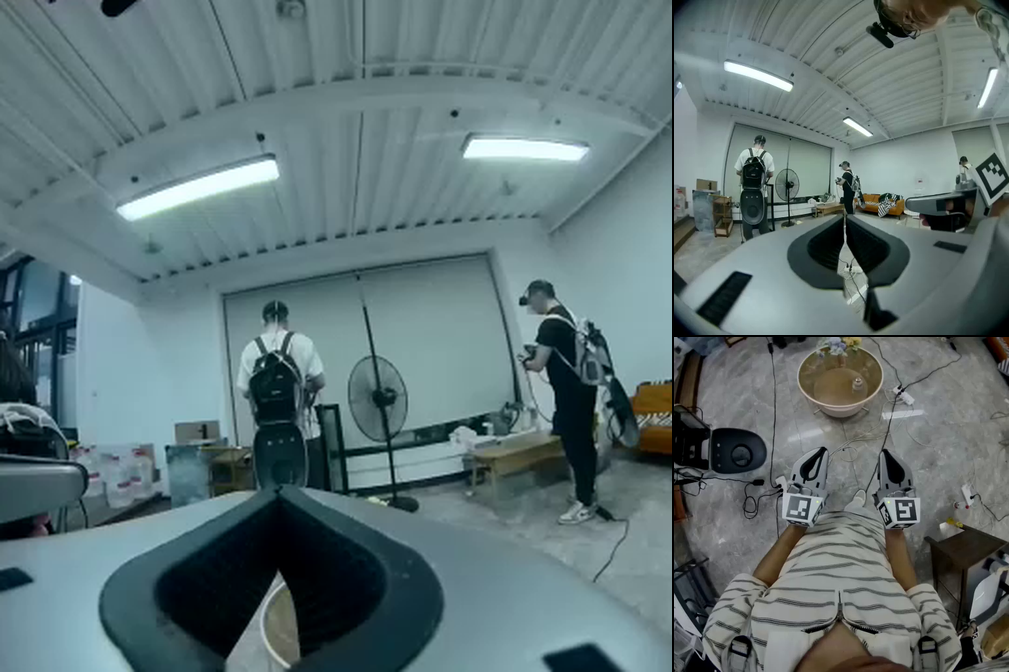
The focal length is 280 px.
**Distance from pixel (181, 270) to pixel (114, 267), in meters?**
roughly 0.82 metres

**Depth difference? pixel (71, 287) vs. pixel (264, 160). I need it in meters.**
roughly 2.00 metres

**What's the depth to pixel (114, 267), in meters?**
roughly 2.58 metres

**How far is pixel (86, 363) from me, looking through this camera, in meters?**
roughly 2.94 metres

